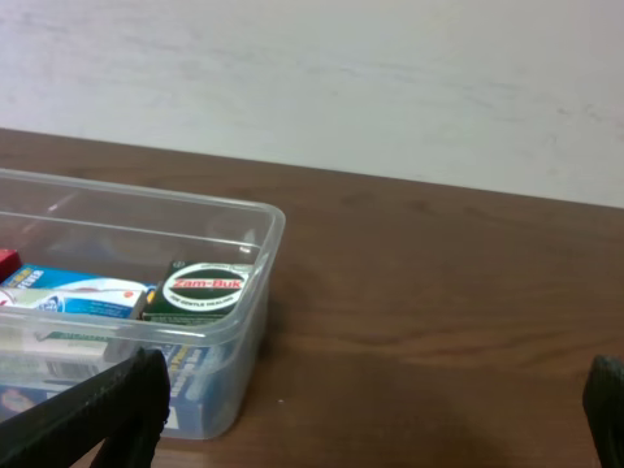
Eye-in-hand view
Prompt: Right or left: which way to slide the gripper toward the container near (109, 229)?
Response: left

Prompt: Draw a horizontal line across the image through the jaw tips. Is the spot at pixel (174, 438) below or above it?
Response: below

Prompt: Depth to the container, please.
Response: 29.4 centimetres

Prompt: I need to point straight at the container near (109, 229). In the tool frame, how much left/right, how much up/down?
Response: 18.8 centimetres left, 4.9 centimetres down

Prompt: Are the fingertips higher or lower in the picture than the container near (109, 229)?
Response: lower

